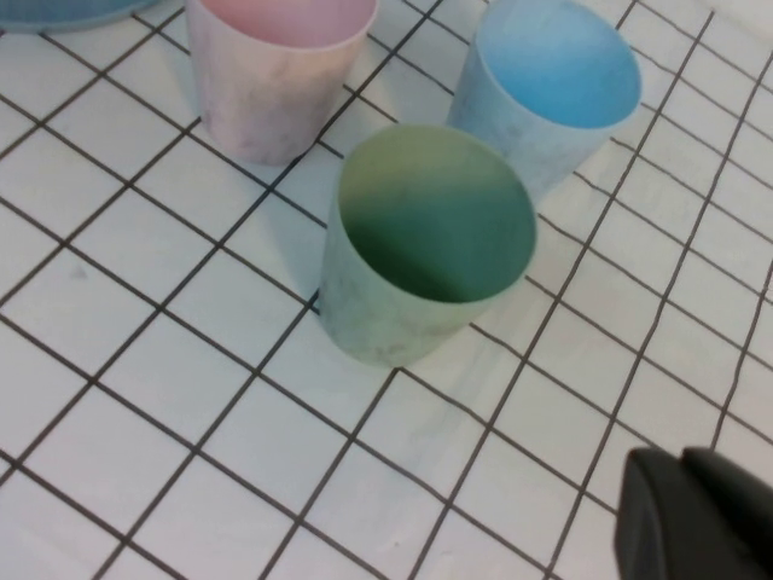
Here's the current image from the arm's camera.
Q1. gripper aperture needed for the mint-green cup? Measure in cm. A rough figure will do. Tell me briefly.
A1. The physical width of the mint-green cup comes out to 8 cm.

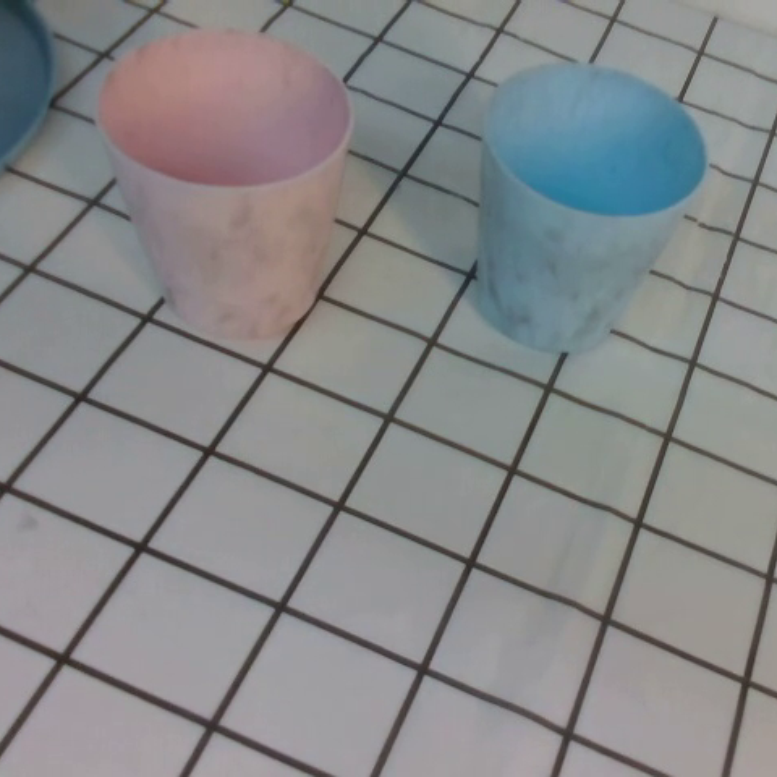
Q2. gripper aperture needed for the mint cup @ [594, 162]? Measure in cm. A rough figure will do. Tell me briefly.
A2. The physical width of the mint cup @ [594, 162] comes out to 7 cm.

